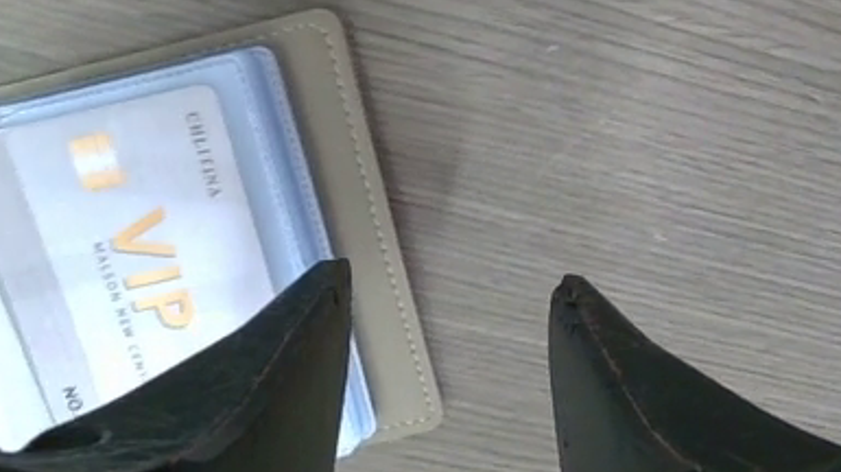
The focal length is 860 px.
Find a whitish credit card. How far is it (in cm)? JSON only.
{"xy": [116, 221], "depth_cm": 17.6}
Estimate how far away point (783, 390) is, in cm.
22.3
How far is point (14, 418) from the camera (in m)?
0.189
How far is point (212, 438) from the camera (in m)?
0.075
